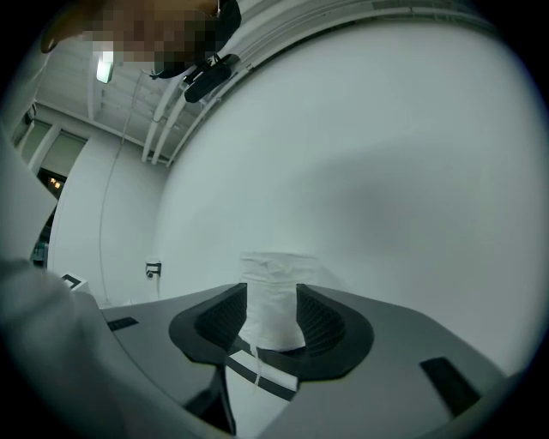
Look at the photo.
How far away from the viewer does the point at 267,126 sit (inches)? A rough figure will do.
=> 13 inches
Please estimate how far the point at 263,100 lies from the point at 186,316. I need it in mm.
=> 630 millimetres
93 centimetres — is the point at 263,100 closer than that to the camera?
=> yes
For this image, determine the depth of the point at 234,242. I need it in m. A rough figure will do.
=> 0.28 metres
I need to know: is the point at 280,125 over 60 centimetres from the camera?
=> no
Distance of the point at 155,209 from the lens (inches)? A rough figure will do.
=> 59 inches
